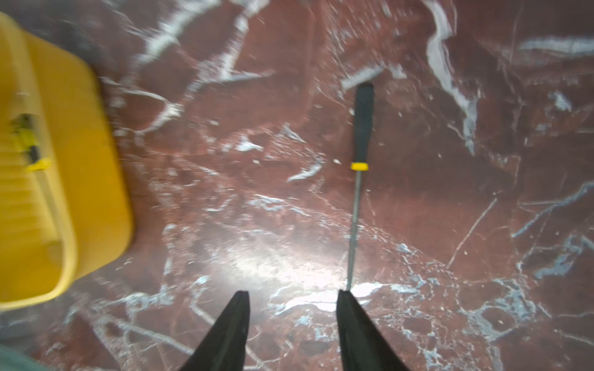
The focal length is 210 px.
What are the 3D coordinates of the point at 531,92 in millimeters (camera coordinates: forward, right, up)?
(147, 169, 59)

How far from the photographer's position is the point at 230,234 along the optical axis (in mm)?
211

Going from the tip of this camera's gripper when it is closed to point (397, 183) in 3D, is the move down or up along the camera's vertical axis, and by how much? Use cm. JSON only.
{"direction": "up", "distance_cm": 5.0}

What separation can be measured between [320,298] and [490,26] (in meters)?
0.239

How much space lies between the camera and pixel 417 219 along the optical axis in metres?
0.169

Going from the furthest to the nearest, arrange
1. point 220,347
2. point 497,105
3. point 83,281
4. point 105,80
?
point 83,281, point 105,80, point 497,105, point 220,347

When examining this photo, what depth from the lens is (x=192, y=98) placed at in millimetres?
211

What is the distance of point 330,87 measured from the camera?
0.179 metres

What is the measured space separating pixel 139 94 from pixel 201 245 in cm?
16.8

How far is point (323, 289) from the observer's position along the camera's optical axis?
0.192 meters

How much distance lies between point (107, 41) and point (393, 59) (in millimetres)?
299

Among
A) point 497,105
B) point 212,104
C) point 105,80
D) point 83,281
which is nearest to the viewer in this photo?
point 497,105

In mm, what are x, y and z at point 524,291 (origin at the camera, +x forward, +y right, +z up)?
(155, 173, -75)

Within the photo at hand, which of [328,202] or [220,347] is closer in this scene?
[220,347]

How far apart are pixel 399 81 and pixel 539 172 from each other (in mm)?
115

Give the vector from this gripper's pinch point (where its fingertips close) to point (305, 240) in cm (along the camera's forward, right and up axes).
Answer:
(9.7, 1.2, 0.1)

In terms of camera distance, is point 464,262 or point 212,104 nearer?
point 464,262

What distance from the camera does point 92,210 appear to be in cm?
19.2

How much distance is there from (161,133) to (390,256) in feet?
0.825

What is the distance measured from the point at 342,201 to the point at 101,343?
0.349m

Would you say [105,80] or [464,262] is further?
[105,80]

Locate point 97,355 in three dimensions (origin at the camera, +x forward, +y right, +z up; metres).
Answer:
(0.269, -0.252, -0.209)

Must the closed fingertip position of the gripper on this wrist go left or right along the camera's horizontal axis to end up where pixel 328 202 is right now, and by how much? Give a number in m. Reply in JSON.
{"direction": "right", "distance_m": 0.032}

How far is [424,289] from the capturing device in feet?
0.562

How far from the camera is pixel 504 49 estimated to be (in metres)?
0.149

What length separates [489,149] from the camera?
15.4 cm

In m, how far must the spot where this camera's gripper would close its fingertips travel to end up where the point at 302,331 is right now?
0.133
